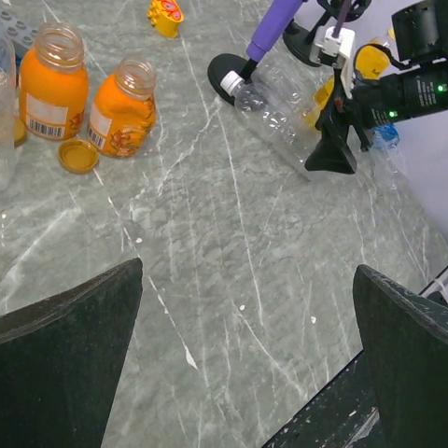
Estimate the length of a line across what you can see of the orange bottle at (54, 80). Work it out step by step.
True size ≈ 11.8 cm
Edges: (54, 24), (54, 140)
Size in the image = 140 − 24 = 116 px
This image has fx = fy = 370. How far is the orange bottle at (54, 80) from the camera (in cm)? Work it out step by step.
Depth = focal length × true size / size in the image = 370 × 11.8 / 116 = 37.6 cm
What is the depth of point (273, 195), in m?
0.551
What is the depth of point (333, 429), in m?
0.425
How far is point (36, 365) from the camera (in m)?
0.080
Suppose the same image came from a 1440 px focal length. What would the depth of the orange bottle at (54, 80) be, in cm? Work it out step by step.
Depth = focal length × true size / size in the image = 1440 × 11.8 / 116 = 146.5 cm
